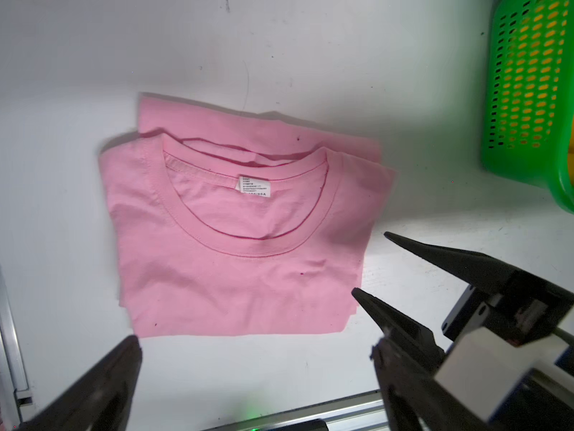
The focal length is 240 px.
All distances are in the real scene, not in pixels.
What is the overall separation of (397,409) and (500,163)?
326 millimetres

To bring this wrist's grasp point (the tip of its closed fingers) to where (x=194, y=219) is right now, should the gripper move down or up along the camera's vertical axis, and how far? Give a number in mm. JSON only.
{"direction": "up", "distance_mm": 45}

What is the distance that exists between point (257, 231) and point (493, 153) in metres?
0.294

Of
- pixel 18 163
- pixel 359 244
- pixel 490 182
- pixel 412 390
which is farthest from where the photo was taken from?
pixel 490 182

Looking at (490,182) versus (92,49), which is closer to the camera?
(92,49)

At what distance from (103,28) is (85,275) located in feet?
0.722

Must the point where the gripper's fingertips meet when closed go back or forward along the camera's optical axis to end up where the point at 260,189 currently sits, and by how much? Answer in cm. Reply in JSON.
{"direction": "forward", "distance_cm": 16.5}

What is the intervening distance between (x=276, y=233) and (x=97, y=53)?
0.234 meters

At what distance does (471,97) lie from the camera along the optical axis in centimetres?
32.0

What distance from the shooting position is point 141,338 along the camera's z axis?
254 millimetres

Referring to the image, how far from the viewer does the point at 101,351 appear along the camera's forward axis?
246 millimetres

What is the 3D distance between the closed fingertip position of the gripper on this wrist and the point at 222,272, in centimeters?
18.1

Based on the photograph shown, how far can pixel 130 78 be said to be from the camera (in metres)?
0.207

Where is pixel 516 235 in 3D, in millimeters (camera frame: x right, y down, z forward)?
(324, 26, 384)

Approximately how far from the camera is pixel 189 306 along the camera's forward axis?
261 mm

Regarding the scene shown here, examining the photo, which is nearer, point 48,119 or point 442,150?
point 48,119

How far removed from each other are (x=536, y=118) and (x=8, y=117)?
1.635 ft

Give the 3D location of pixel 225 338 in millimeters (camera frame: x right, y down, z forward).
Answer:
(-74, 137, 282)

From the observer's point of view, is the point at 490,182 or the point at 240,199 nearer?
the point at 240,199

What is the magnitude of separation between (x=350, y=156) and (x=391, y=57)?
0.110m

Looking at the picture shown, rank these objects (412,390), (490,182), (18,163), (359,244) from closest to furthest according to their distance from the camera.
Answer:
(412,390) < (18,163) < (359,244) < (490,182)

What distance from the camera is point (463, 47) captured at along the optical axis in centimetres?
30.4

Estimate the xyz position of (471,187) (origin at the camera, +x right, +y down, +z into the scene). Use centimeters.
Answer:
(23.9, -3.5, 34.6)

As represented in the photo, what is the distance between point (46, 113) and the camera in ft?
0.633

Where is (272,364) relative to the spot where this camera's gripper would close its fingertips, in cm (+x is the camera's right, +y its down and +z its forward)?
(-1.0, 12.7, 21.2)

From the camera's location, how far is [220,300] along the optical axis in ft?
0.887

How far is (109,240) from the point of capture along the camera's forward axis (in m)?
0.227
